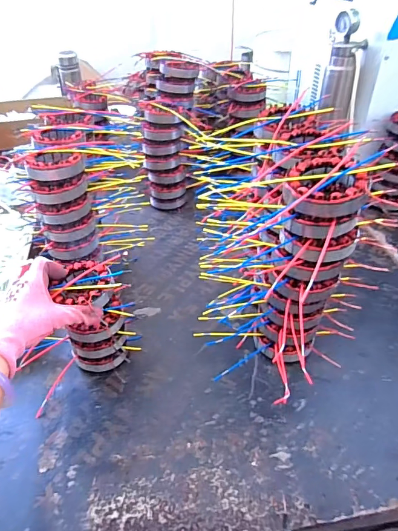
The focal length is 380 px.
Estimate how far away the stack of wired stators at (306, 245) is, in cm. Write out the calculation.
Endpoints: (333, 152), (284, 362)
Real size ≈ 28.1 cm
Size in the image = √((333 − 284)² + (362 − 152)²) = 216 px
Depth = focal length × real size ÷ size in the image = 380 × 28.1 ÷ 216 = 49.4 cm
